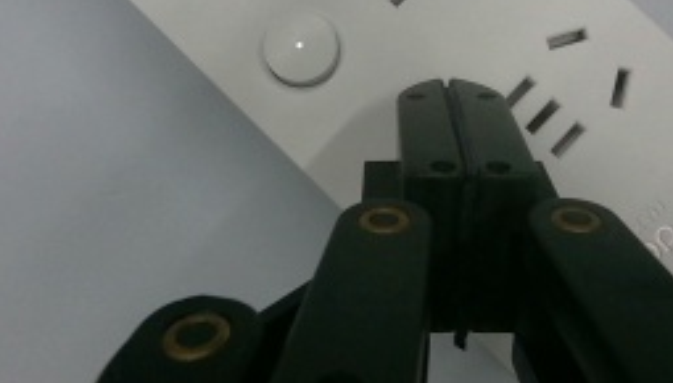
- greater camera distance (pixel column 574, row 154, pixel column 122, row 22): pixel column 122, row 22
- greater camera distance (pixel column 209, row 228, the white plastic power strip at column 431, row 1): pixel column 209, row 228
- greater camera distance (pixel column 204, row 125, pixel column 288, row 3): pixel column 204, row 125
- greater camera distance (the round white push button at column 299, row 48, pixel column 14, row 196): pixel column 14, row 196
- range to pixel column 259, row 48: 11.1cm
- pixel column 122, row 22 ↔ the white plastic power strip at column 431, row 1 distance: 8.3cm
